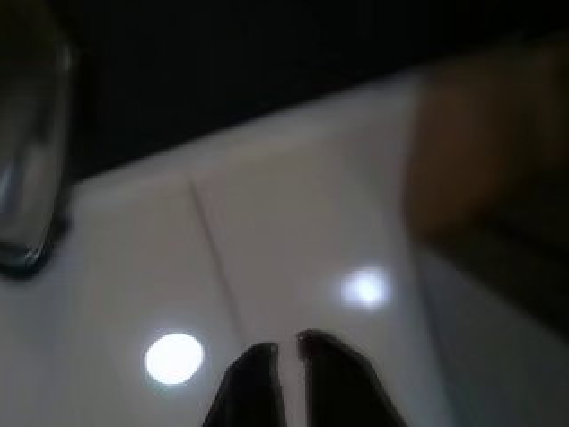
Q1. depth of point (146, 234)
(in m)
A1. 0.637 meters or so.

Q2. I'm wondering how far point (175, 275) is from point (166, 201). (in m)
A2. ~0.067 meters

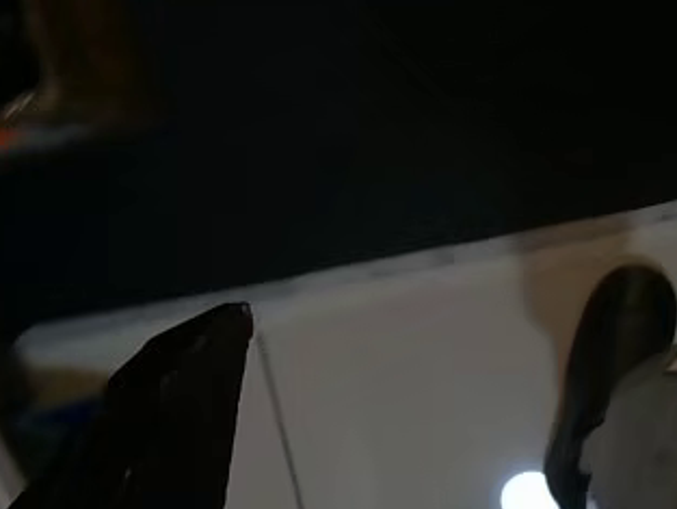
Q3. depth of point (396, 260)
(in m)
A3. 0.667 meters or so.

Q4. I'm wondering how far point (35, 390) is from point (243, 278). (in m)
A4. ~0.190 meters

